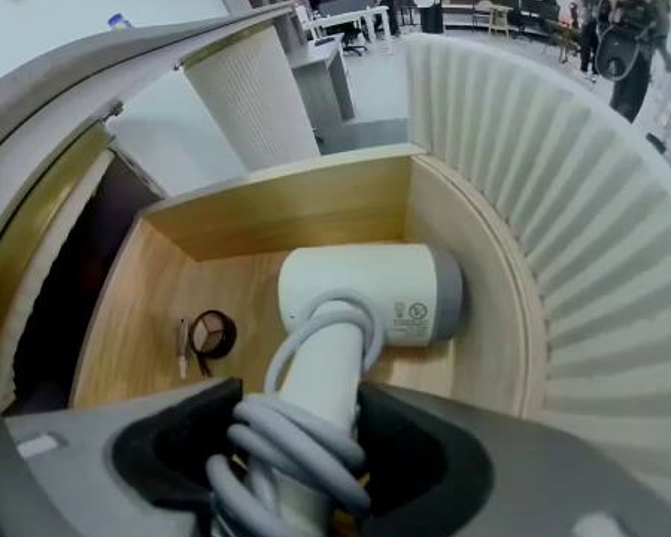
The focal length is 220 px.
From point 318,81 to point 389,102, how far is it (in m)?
1.057

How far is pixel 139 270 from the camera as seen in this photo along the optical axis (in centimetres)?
17.9

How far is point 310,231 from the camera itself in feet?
0.683

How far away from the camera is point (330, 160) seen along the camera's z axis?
15.0 cm

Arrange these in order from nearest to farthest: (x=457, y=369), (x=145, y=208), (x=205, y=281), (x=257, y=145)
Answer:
1. (x=457, y=369)
2. (x=145, y=208)
3. (x=205, y=281)
4. (x=257, y=145)

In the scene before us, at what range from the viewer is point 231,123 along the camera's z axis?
1.758ft

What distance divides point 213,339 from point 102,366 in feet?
0.362

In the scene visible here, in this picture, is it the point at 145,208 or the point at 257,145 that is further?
the point at 257,145

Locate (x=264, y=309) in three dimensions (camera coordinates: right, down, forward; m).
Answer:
(-0.070, 0.041, 0.214)

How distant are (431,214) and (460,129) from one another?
0.060 metres

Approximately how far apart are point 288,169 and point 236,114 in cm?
55.9

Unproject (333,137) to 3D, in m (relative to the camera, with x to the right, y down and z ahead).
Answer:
(0.004, -0.840, 1.333)

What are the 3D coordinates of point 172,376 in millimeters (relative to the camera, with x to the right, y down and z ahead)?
(-173, 119, 189)

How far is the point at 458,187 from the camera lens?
123 mm

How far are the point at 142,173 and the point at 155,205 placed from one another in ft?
0.126

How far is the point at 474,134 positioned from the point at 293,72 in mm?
1465

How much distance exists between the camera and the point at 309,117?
1.309 m

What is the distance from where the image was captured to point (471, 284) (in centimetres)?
12.9

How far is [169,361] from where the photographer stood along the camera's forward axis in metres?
0.194

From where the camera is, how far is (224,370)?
19.3cm

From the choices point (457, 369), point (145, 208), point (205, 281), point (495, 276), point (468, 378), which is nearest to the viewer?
point (495, 276)

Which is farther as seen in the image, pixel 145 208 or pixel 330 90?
pixel 330 90

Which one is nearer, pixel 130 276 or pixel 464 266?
pixel 464 266
